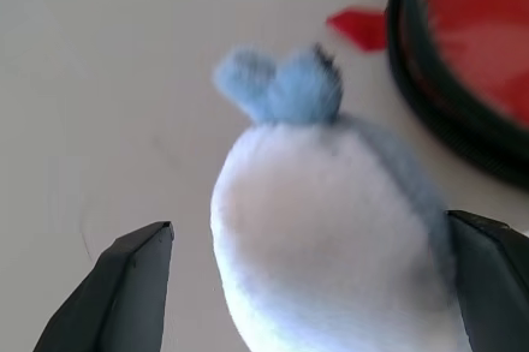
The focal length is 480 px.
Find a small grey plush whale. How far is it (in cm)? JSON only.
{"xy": [331, 237], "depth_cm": 12.2}
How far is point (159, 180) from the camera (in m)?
0.231
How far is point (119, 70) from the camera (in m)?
0.266
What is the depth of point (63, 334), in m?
0.079
